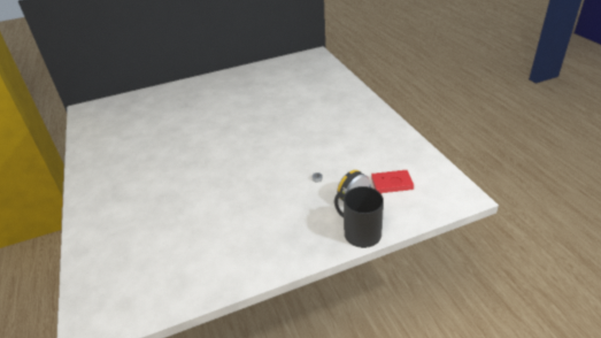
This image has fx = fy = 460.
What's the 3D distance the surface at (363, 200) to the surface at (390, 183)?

14.3 cm.

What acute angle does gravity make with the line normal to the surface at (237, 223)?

0 deg.

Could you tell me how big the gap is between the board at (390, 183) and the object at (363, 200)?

9.5 cm.

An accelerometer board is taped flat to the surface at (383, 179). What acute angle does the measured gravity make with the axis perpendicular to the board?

0 deg.

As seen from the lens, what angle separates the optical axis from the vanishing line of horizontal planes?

39 deg.

